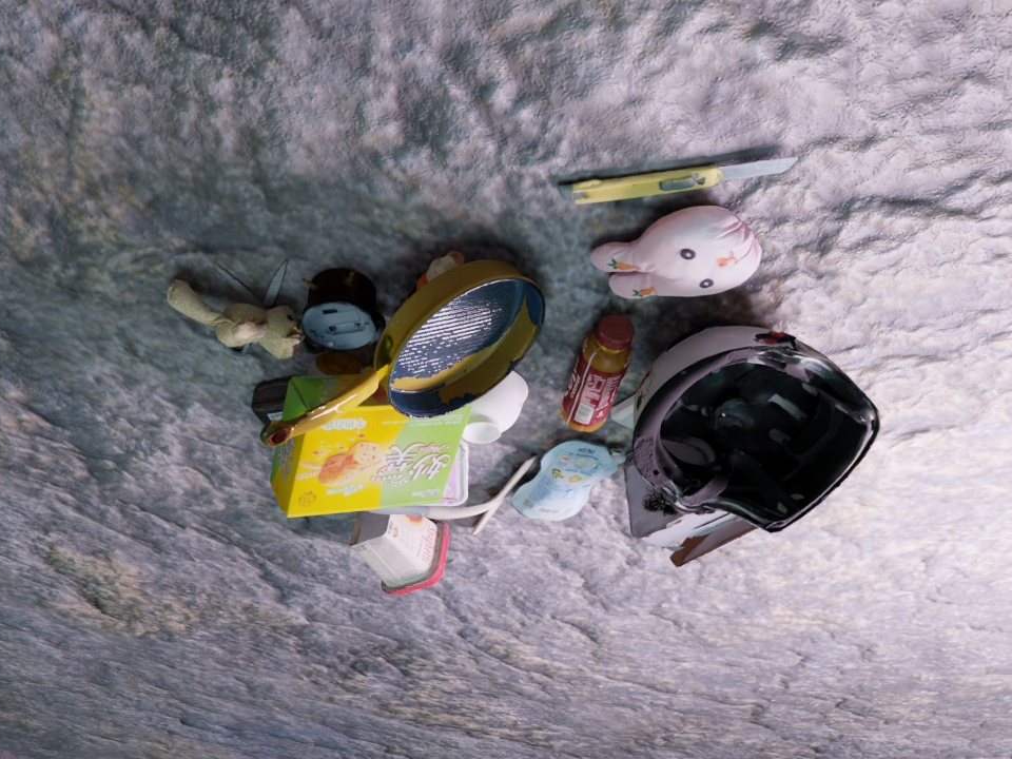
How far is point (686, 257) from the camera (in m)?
0.94
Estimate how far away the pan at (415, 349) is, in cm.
97.4
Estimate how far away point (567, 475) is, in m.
1.33
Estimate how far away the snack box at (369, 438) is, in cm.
113.4
